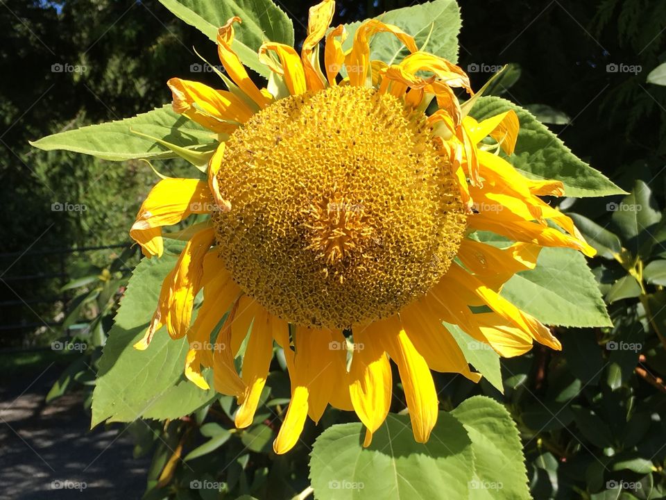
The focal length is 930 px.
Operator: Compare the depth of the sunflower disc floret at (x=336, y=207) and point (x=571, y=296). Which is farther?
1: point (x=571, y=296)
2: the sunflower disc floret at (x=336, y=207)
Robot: 1
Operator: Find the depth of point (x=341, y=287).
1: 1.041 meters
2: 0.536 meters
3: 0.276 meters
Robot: 2
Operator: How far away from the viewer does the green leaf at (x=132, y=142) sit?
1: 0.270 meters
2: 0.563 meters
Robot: 2
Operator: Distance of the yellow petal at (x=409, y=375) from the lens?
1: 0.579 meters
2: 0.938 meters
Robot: 1
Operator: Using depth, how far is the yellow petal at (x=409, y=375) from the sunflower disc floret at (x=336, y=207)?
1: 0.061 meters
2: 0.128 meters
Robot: 2
